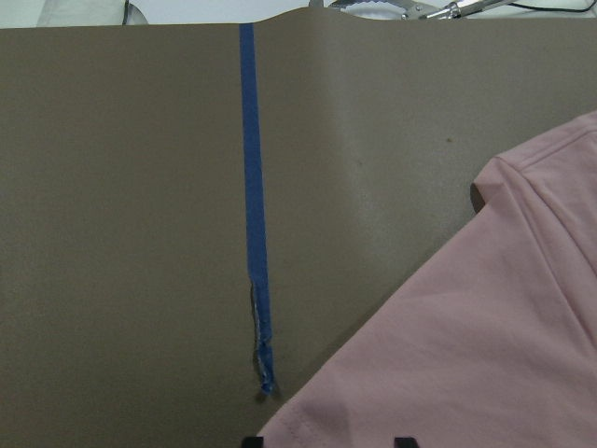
The surface at 34,347 or the surface at 407,68: which one is farther away from the camera? Format: JSON
Answer: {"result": "surface at 407,68"}
Need depth of the surface at 567,377 from the camera. (in centimeters) Format: JSON
Answer: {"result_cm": 20.0}
How far does the camera sit from the surface at 190,305? (in centimeters) Format: JSON
Answer: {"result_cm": 21.0}
Where along the depth axis is the surface at 102,128, counting from the camera? (in centimeters) Format: JSON
Answer: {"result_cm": 26.1}
Along the viewing direction, how far away is the surface at 567,34? (in centimeters) Format: JSON
Answer: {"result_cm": 32.5}
